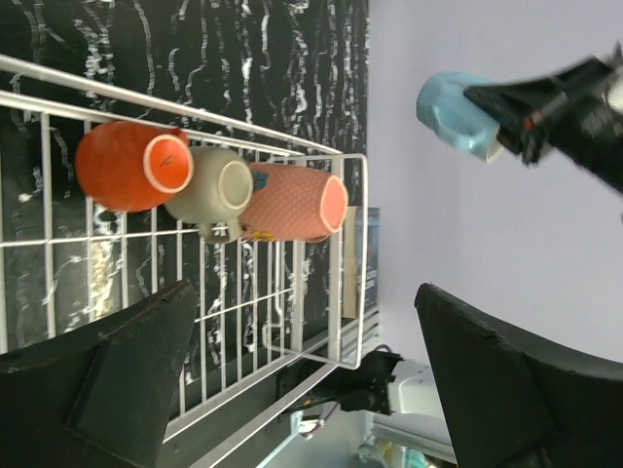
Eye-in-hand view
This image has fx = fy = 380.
If the light blue mug located at [458, 121] and the orange-red mug located at [132, 165] were towed in a line straight toward the camera, would the orange-red mug located at [132, 165] be in front?
(A) no (B) yes
(B)
To slide the orange-red mug located at [132, 165] toward the light blue mug located at [458, 121], which way do I push it, right or left, from the camera's view?
(A) left (B) right
(B)
Which half of the picture would contain the orange-red mug located at [132, 165], left or right, after a flip that keeps the top and bottom edges where they are?
(A) left (B) right
(B)
If this picture were rotated 90 degrees clockwise, which of the light blue mug located at [458, 121] or the salmon-pink mug located at [299, 204] would be further left?
(A) the salmon-pink mug (B) the light blue mug
(A)
If this were one lens of a stereo pair, which would show the smaller disparity between left and right images: the orange-red mug located at [132, 165] or the light blue mug located at [458, 121]?
(A) the orange-red mug (B) the light blue mug
(B)
If this camera image were flipped horizontally twice, which side of the light blue mug located at [458, 121] would the salmon-pink mug located at [299, 204] be on: right or left?
(A) left (B) right
(A)
